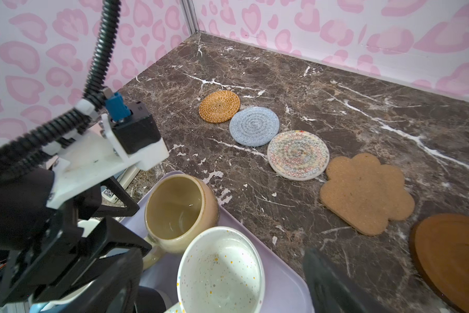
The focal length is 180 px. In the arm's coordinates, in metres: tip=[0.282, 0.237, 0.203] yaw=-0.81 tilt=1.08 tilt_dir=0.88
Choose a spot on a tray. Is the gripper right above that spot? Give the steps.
Tray: at (286, 289)
Where the gripper would land: (248, 273)
Offset right in the image ≈ 0.048 m
Offset up in the image ≈ -0.017 m
Image right, in the arm's axes = (cos(yaw), sin(yaw)) = (cos(-0.81), sin(-0.81)) = (0.689, -0.724)
Image up, in the arm's axes = (-sin(yaw), cos(yaw)) = (0.724, 0.689)
Move = offset right * image right + offset up * image up = 0.048 * (0.689, -0.724) + (-0.017) * (0.724, 0.689) = (0.021, -0.046) m
Target = tip + move = (0.282, 0.237) + (0.021, -0.046) = (0.303, 0.191) m
Length of the move = sqrt(0.021^2 + (-0.046)^2) = 0.051 m
Lined up (within 0.02 m)? 0.051 >= 0.02, so no
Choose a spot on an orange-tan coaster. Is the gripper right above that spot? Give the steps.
Orange-tan coaster: at (364, 193)
Where the gripper would land: (248, 273)
Offset right in the image ≈ 0.186 m
Offset up in the image ≈ 0.095 m
Image right, in the arm's axes = (cos(yaw), sin(yaw)) = (cos(-0.81), sin(-0.81)) = (0.689, -0.724)
Image up, in the arm's axes = (-sin(yaw), cos(yaw)) = (0.724, 0.689)
Move = offset right * image right + offset up * image up = 0.186 * (0.689, -0.724) + 0.095 * (0.724, 0.689) = (0.197, -0.069) m
Target = tip + move = (0.282, 0.237) + (0.197, -0.069) = (0.479, 0.168) m
Length of the move = sqrt(0.197^2 + (-0.069)^2) = 0.209 m
Lined up (within 0.02 m)? 0.209 >= 0.02, so no
